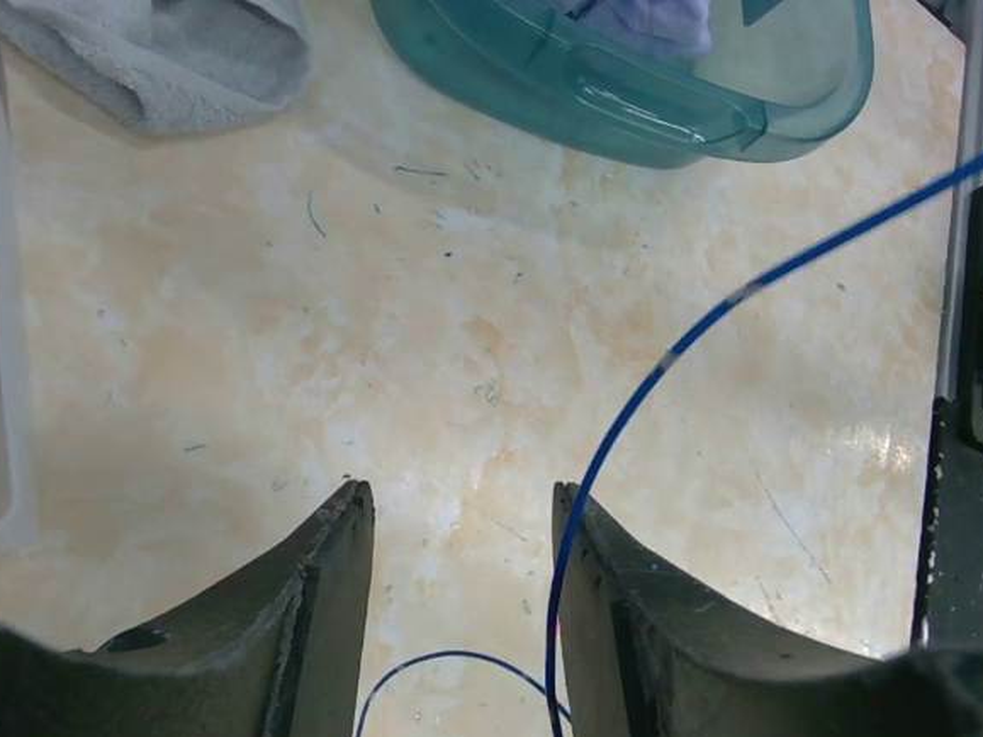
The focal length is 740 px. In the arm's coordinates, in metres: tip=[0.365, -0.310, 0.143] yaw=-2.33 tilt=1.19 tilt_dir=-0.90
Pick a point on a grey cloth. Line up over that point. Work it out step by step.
Grey cloth: pixel (192, 67)
Going straight down, the gripper lands at: (338, 558)
Gap right in the picture: about -0.070 m
Gap up in the picture: about 0.177 m
Picture right, in the arm's axes = (cos(yaw), sin(yaw)) = (cos(-2.33), sin(-2.33)) = (-0.688, -0.725)
Picture up, in the arm's axes = (-sin(yaw), cos(yaw)) = (0.725, -0.688)
Move = gap right * picture right + gap up * picture up = -0.070 * (-0.688, -0.725) + 0.177 * (0.725, -0.688) = (0.176, -0.071) m
Goal = tip + move = (0.365, -0.310) + (0.176, -0.071) = (0.541, -0.381) m
Distance to move = sqrt(0.176^2 + (-0.071)^2) = 0.190 m
Already lined up (within 0.02 m)? 0.190 >= 0.02, so no
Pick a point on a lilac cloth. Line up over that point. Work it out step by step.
Lilac cloth: pixel (668, 33)
Going straight down, the gripper lands at: (338, 558)
Gap right in the picture: about 0.125 m
Gap up in the picture: about 0.230 m
Picture right, in the arm's axes = (cos(yaw), sin(yaw)) = (cos(-2.33), sin(-2.33)) = (-0.688, -0.725)
Picture up, in the arm's axes = (-sin(yaw), cos(yaw)) = (0.725, -0.688)
Move = gap right * picture right + gap up * picture up = 0.125 * (-0.688, -0.725) + 0.230 * (0.725, -0.688) = (0.081, -0.249) m
Goal = tip + move = (0.365, -0.310) + (0.081, -0.249) = (0.446, -0.559) m
Distance to move = sqrt(0.081^2 + (-0.249)^2) = 0.262 m
Already lined up (within 0.02 m)? 0.262 >= 0.02, so no
